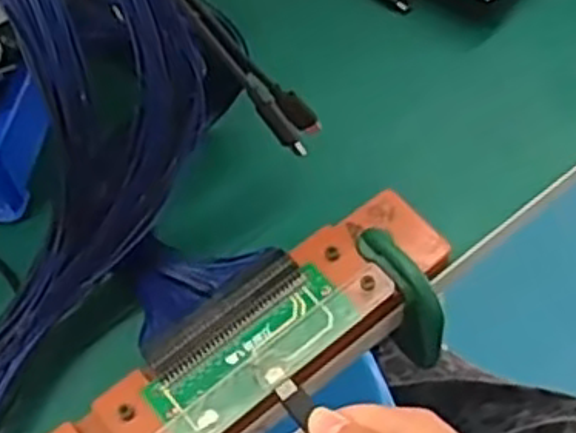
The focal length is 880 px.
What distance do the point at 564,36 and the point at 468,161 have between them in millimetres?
96

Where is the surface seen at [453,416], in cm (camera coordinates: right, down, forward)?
(14.4, 17.5, 75.8)

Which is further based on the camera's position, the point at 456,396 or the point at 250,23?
the point at 456,396

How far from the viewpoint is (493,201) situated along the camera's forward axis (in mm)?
466

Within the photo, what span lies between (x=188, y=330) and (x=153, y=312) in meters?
0.022

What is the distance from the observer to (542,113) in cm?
48.2

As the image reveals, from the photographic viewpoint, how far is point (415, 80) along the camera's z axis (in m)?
0.506

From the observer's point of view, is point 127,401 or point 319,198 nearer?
point 127,401

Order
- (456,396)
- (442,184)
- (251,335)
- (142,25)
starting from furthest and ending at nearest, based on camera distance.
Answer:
(456,396)
(442,184)
(251,335)
(142,25)

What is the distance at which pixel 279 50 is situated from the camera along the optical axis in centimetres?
51.8

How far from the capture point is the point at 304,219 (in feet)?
1.551

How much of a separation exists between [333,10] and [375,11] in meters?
0.024

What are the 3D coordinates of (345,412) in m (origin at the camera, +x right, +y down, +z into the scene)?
(0.025, 0.085, 0.380)

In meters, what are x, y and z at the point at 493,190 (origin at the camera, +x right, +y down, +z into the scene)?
(0.111, -0.014, 0.469)

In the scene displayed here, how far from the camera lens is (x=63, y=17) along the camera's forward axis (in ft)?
1.156

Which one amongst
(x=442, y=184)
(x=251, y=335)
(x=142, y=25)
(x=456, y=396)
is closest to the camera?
(x=142, y=25)

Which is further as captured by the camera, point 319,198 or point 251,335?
point 319,198

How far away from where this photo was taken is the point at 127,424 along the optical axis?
38.6cm

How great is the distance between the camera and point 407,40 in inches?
20.17

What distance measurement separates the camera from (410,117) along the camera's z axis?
50.1 cm

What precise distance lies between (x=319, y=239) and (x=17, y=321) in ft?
0.466

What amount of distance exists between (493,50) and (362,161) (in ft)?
0.332

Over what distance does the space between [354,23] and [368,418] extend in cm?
24.8
